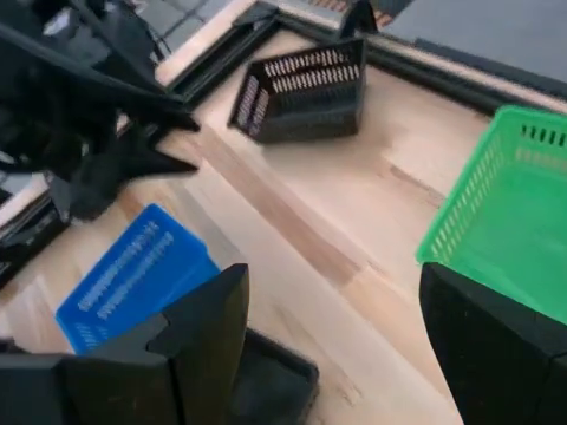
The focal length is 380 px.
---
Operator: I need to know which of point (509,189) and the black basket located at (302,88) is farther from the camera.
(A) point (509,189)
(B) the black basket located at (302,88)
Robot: B
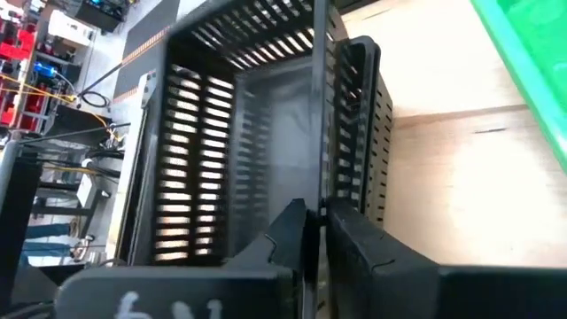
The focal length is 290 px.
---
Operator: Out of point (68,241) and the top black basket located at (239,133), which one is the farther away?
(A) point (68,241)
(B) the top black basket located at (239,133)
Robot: A
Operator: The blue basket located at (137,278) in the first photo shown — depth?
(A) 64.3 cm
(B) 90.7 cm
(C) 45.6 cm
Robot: C
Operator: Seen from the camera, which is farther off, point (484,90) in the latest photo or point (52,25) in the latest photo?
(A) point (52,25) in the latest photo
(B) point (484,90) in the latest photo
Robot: A
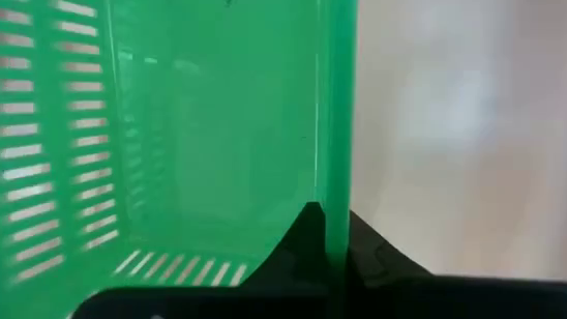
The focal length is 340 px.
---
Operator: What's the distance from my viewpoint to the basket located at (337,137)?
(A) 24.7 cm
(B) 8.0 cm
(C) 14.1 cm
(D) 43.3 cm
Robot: B
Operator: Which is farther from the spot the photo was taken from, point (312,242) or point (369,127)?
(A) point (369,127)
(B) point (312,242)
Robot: A
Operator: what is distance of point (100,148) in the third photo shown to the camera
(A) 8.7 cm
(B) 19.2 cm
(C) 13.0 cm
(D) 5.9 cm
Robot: B
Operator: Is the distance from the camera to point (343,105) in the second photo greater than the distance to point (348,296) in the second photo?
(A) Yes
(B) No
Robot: A
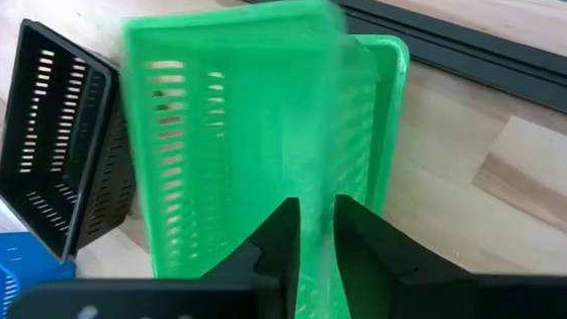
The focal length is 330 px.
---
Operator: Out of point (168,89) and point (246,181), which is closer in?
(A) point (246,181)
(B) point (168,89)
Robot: B
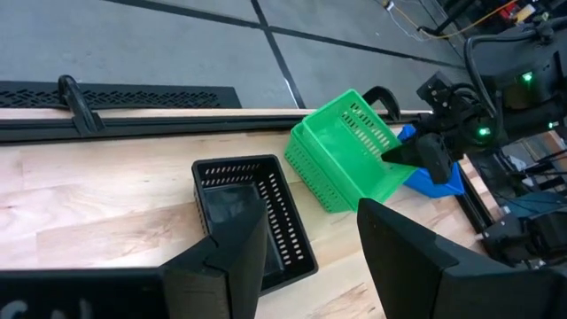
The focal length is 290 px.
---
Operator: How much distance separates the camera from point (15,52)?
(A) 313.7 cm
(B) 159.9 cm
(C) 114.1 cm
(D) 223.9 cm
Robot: C
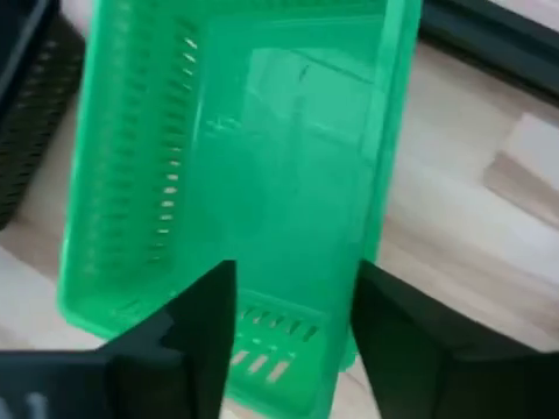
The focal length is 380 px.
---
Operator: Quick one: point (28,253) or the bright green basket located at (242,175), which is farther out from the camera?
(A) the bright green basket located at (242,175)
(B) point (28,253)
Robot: B
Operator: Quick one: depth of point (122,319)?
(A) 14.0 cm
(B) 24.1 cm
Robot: A
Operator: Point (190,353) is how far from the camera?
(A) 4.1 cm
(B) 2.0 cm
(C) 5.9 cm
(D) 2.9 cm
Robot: C
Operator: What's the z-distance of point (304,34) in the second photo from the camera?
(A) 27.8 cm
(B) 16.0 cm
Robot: B
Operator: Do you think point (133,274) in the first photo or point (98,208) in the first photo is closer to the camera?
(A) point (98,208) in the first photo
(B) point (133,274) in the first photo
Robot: A
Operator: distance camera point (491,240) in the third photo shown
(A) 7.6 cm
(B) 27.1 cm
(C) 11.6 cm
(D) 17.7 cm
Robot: D
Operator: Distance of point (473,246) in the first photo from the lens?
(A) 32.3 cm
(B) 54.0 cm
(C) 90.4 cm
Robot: A
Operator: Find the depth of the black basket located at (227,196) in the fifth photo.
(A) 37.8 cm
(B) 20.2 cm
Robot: A
